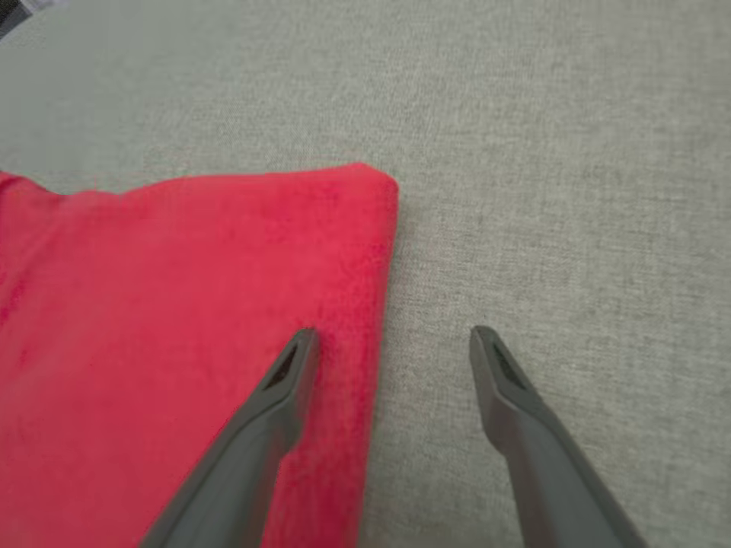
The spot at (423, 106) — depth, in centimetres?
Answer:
15.8
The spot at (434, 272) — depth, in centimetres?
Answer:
12.4
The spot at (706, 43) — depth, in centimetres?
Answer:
13.2
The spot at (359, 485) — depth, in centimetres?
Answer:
10.1
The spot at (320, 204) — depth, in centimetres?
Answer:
13.3
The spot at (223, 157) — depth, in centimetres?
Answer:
18.5
